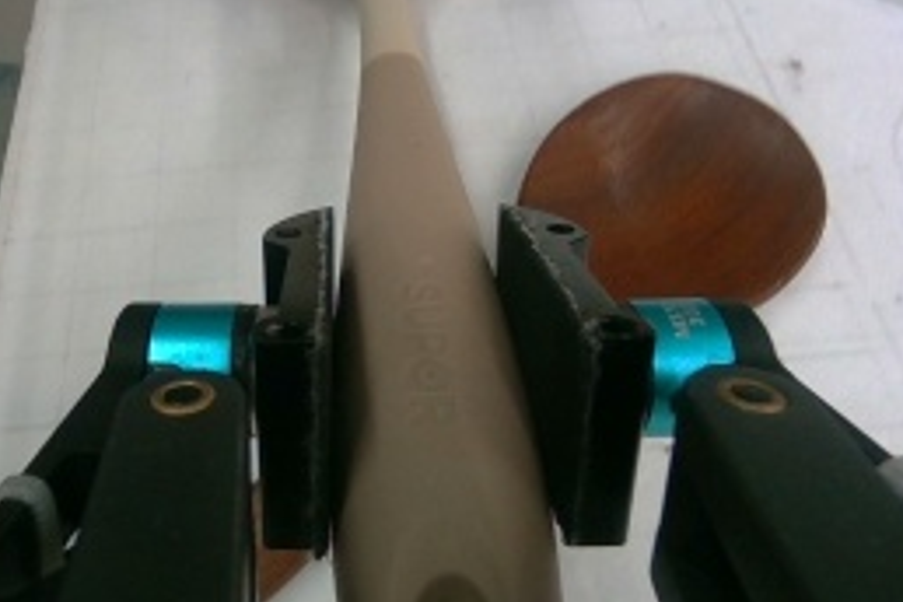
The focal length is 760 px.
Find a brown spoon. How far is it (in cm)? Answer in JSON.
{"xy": [677, 166], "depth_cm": 22.0}
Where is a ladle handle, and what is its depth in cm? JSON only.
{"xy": [446, 540], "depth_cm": 7.0}
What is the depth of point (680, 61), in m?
0.249
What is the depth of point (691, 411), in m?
0.068
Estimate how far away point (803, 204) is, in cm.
20.5
